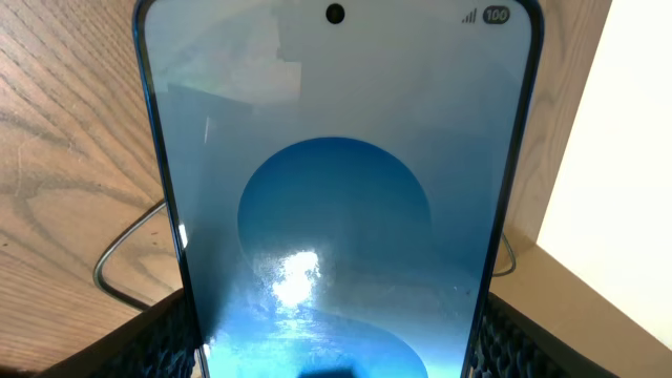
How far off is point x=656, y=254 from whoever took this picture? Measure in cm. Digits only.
56.3

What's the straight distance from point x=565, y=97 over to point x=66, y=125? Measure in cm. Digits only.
57.2

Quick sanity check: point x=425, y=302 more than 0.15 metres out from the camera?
No

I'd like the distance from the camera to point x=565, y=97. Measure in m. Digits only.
0.484

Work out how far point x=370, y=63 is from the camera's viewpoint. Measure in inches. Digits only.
2.6

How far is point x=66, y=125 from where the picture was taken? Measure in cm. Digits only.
20.7

